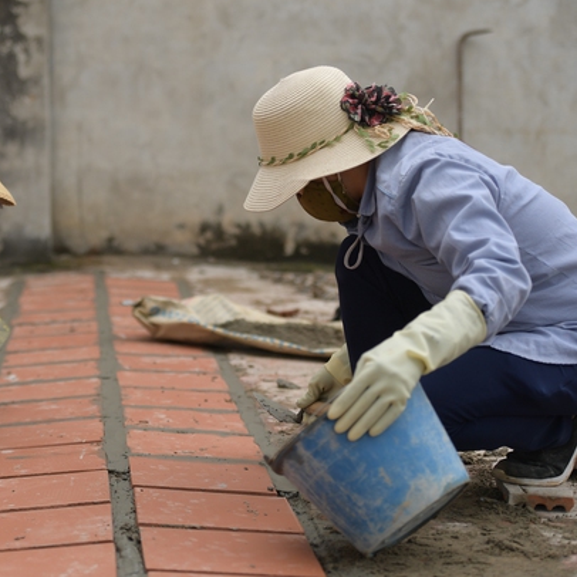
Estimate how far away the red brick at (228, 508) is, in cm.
222.7
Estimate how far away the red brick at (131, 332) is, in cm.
415.6
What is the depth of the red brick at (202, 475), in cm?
245.1
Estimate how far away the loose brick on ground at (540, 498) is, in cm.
227.0
